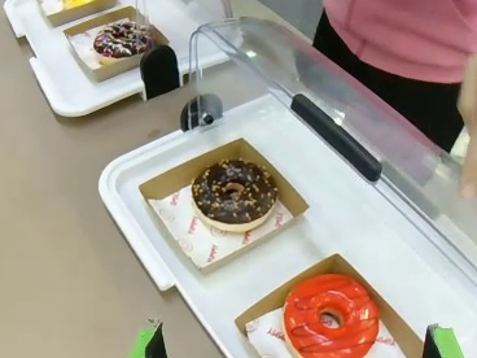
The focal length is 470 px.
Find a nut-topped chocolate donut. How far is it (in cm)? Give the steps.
Position in the image: (235, 192)
Endpoints: (198, 176), (269, 212)
Size in the image = √((269 - 198)² + (212 - 176)²) = 80 px
True size ≈ 9.2 cm
Distance = focal length · true size / size in the image = 470 · 9.2 / 80 = 54.0 cm
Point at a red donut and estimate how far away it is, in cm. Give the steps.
Position in the image: (324, 346)
Endpoints: (283, 323), (378, 318)
Size in the image = √((378 - 283)² + (323 - 318)²) = 95 px
True size ≈ 8.8 cm
Distance = focal length · true size / size in the image = 470 · 8.8 / 95 = 43.5 cm
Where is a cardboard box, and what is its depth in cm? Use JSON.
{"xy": [407, 340], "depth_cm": 43.3}
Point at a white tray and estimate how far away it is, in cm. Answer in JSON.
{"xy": [355, 218], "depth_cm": 54.0}
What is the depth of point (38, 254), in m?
0.471
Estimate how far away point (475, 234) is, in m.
0.316
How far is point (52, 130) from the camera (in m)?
0.585
